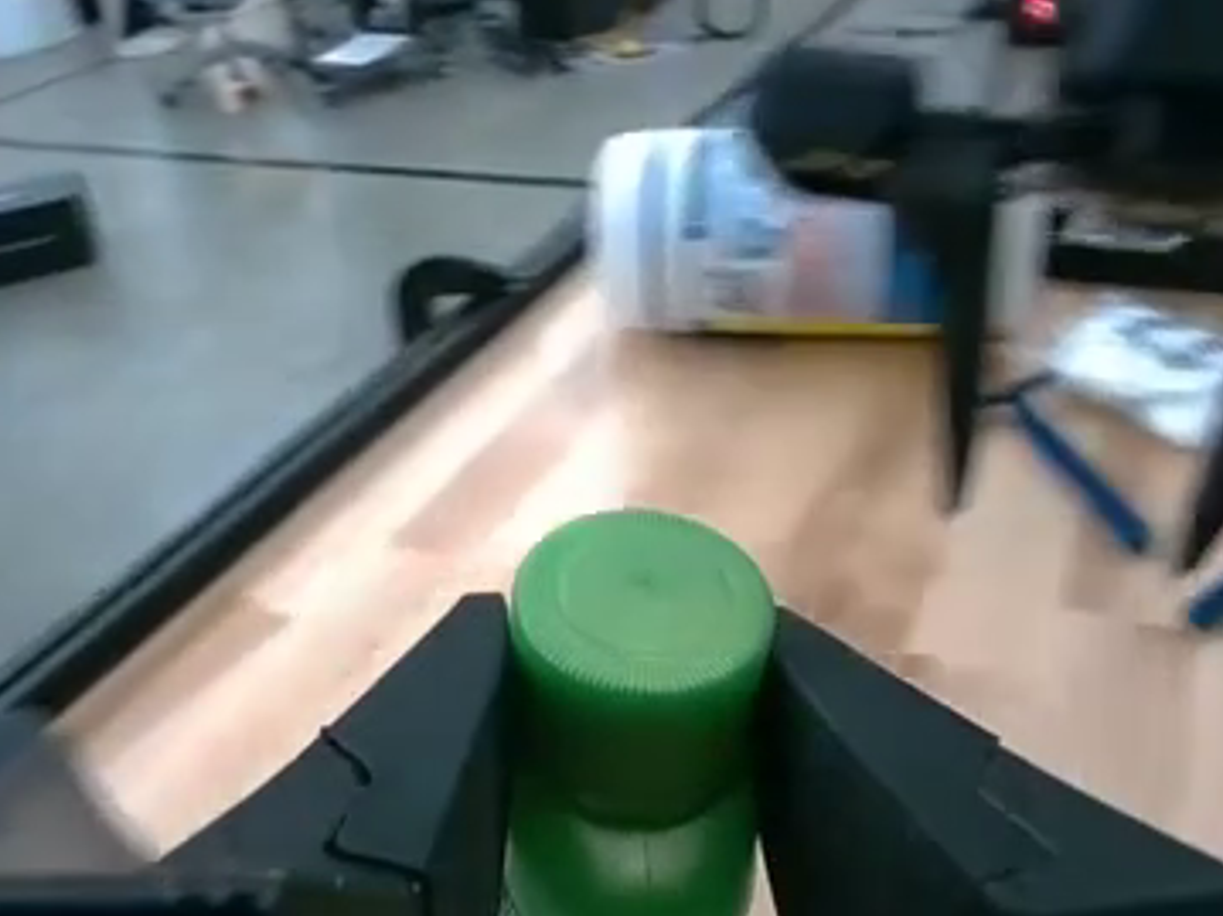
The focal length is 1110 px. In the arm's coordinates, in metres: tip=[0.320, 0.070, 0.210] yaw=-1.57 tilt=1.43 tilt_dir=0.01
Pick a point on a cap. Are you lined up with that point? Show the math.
Cap: at (635, 641)
Where the gripper would land if lowered straight down: (626, 648)
Offset right in the picture: about -0.001 m
Offset up in the picture: about -0.014 m
Picture right, in the arm's axes = (cos(yaw), sin(yaw)) = (cos(-1.57), sin(-1.57)) = (0.001, -1.000)
Picture up, in the arm's axes = (-sin(yaw), cos(yaw)) = (1.000, 0.001)
Move = offset right * picture right + offset up * picture up = -0.001 * (0.001, -1.000) + (-0.014) * (1.000, 0.001) = (-0.014, 0.001) m
Target = tip + move = (0.320, 0.070) + (-0.014, 0.001) = (0.306, 0.071) m
Length of the move = sqrt((-0.014)^2 + 0.001^2) = 0.014 m
Lined up (within 0.02 m)? 0.014 < 0.02, so yes
